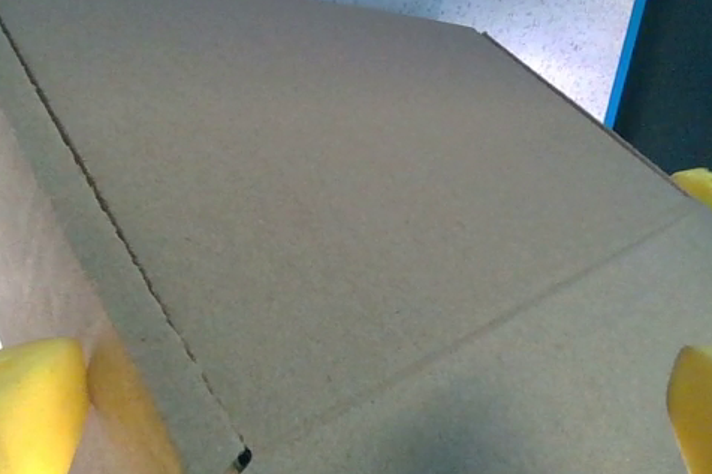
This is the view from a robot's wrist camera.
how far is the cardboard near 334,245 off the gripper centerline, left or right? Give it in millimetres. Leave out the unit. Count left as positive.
10
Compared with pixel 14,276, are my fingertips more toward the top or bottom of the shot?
bottom
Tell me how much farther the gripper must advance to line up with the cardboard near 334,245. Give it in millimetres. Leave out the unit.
41
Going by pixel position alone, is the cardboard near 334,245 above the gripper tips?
yes
